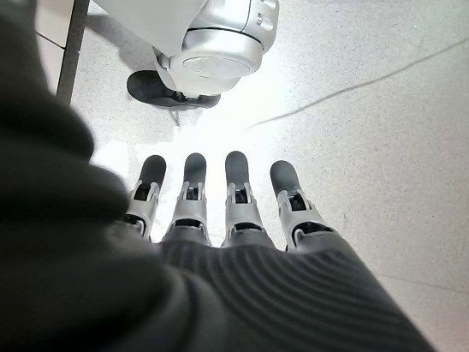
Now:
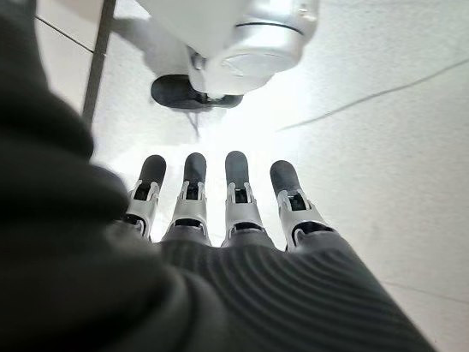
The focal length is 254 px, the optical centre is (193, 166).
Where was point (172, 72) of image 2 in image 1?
[147, 68]
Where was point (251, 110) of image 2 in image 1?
[227, 106]
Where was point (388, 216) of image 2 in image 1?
[357, 206]
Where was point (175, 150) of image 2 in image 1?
[157, 148]
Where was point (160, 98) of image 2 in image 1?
[137, 95]
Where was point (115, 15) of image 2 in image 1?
[89, 12]
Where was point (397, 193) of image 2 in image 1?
[364, 185]
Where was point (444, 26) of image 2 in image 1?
[408, 24]
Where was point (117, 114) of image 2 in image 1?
[93, 111]
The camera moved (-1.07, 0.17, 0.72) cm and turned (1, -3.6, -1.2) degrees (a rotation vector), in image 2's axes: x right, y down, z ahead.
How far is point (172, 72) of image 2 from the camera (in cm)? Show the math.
Match in image 1: (147, 68)
Lens distortion: small
With the camera's turn undone = (147, 68) rotated by (-1, 3.6, 1.2) degrees = (166, 73)
Disparity in x = 166 - 172 = -6 px, too small to triangulate
Estimated depth ≈ 49.8 cm
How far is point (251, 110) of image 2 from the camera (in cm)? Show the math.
Match in image 1: (227, 106)
Lens distortion: small
With the camera's turn undone = (227, 106) rotated by (-1, 3.6, 1.2) degrees = (244, 111)
Disparity in x = 244 - 251 = -7 px, too small to triangulate
Estimated depth ≈ 48.9 cm
